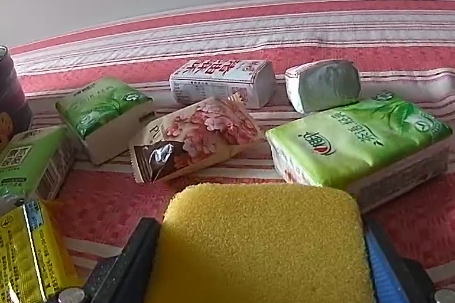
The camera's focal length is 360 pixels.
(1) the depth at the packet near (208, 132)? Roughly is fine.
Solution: About 19 cm.
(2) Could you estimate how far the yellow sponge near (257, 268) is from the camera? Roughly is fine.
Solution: About 10 cm.
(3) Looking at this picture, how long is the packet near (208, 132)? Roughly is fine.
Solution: About 7 cm.
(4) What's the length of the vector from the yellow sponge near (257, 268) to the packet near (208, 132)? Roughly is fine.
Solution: About 10 cm.
